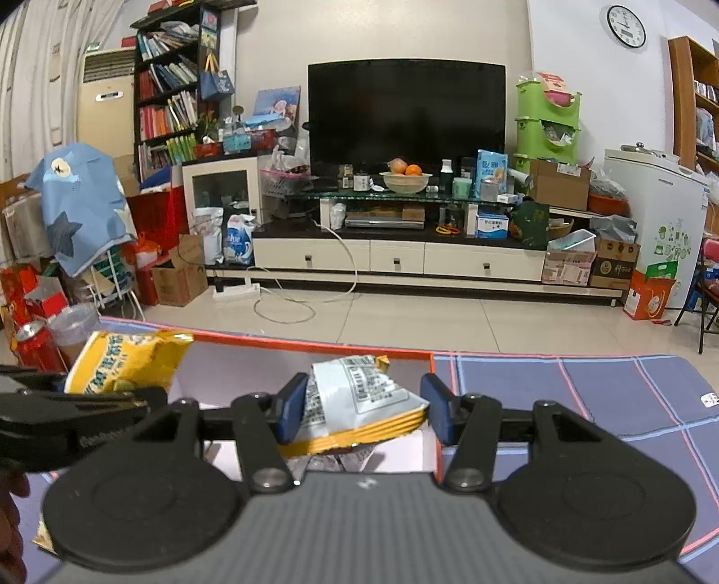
The silver-and-yellow packet located at x=360, y=400 sits 12 cm from the camera.
The point at x=158, y=127 sits 166 cm from the camera.
The point at x=108, y=216 sits 104 cm from the camera.
